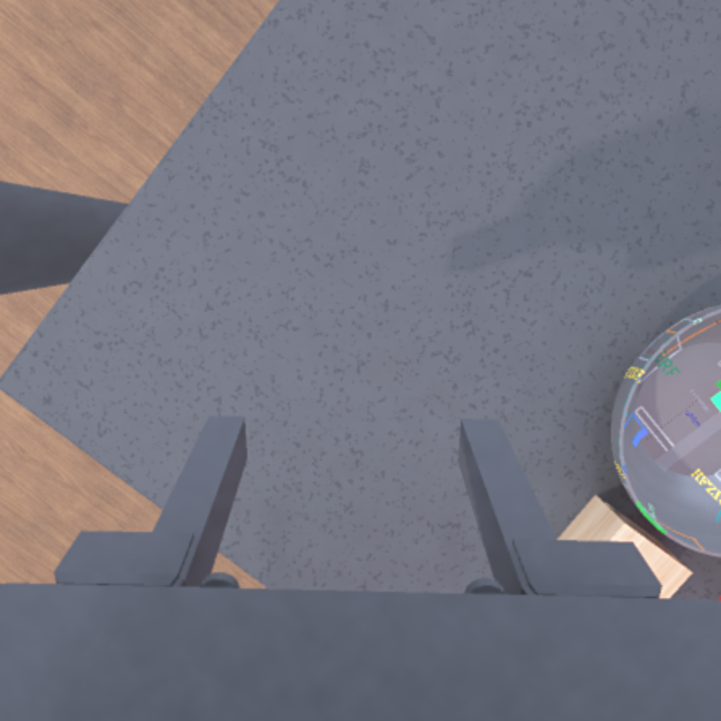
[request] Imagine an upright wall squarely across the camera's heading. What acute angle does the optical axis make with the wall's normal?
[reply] roughly 78°
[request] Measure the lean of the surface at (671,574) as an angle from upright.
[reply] roughly 90°
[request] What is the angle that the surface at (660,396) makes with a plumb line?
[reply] roughly 90°
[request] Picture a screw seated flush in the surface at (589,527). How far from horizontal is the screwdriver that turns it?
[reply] roughly 0°
